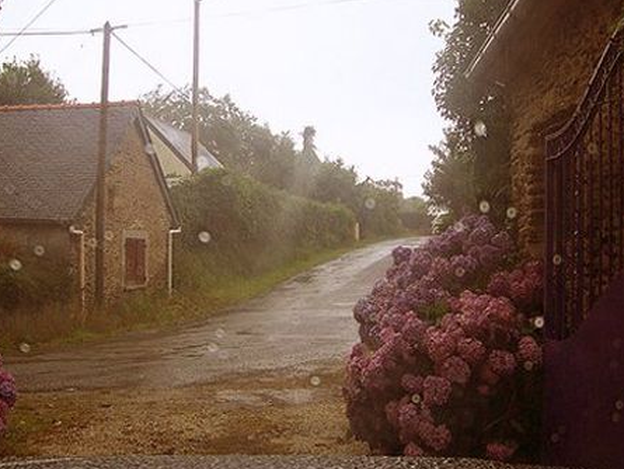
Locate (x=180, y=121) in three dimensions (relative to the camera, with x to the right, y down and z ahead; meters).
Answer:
(-9.89, -8.47, 58.58)

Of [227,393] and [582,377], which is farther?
[227,393]

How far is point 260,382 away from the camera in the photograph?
9.50 m

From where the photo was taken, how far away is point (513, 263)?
7.79 m

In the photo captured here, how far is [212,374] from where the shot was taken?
404 inches

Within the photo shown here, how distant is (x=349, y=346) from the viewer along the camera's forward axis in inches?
501

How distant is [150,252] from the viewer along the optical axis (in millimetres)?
21379

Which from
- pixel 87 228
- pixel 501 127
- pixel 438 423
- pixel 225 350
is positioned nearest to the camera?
pixel 438 423

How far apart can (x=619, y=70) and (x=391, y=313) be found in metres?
3.03

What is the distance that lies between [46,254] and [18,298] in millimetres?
1963

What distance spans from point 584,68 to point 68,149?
16.9m

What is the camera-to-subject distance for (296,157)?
52.2m

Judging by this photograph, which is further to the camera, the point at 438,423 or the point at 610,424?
the point at 438,423

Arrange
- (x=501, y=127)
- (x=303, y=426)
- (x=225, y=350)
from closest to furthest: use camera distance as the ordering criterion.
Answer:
(x=303, y=426), (x=501, y=127), (x=225, y=350)

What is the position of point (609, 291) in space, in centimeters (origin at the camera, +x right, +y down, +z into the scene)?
(151, 29, 409)

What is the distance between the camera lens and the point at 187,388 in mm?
9265

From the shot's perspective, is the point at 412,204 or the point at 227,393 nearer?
the point at 227,393

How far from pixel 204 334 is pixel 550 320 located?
34.3 ft

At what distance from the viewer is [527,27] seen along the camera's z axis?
7.12 metres

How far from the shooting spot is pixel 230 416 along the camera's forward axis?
7.59 metres

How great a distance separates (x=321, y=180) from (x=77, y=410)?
40320 millimetres

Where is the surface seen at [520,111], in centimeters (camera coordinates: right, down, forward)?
(216, -127, 824)

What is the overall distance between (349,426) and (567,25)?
3852mm
